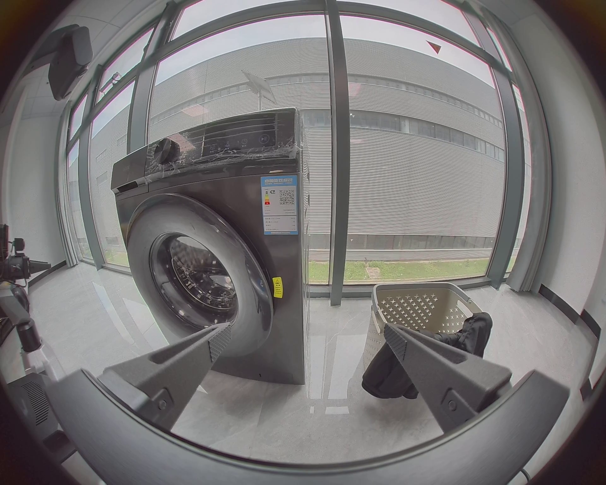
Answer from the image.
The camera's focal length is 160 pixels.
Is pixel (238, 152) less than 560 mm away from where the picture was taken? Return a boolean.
true
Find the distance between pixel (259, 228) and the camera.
306 mm
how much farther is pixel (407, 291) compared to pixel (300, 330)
164 mm
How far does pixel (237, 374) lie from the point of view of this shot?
500 mm
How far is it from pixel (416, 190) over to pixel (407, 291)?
644 mm
